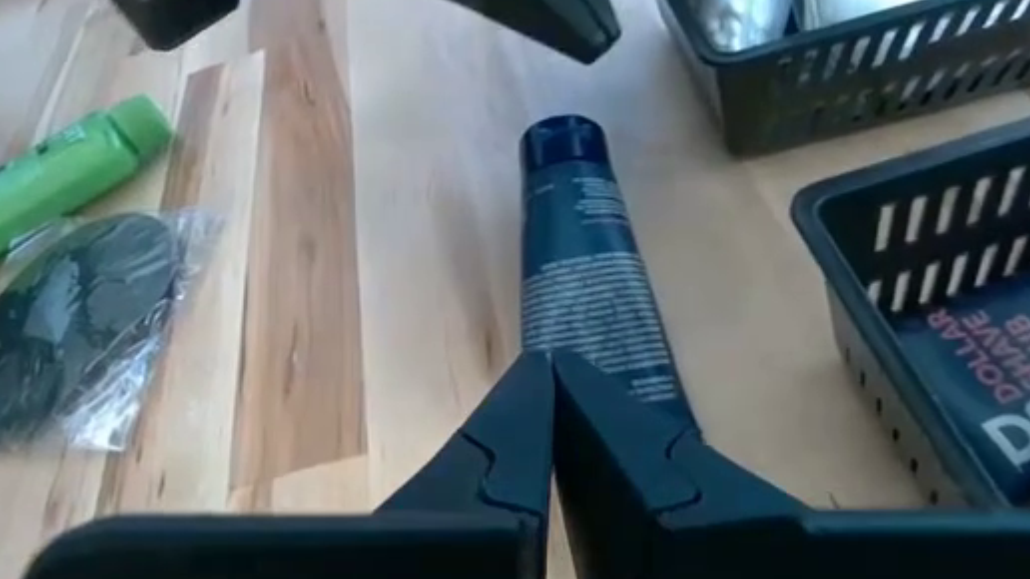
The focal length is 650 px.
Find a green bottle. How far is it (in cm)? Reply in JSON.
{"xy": [90, 158], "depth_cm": 27.5}
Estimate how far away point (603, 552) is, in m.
0.073
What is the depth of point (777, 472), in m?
0.156
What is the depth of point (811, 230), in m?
0.133
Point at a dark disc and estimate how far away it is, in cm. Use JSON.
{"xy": [80, 304], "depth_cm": 23.9}
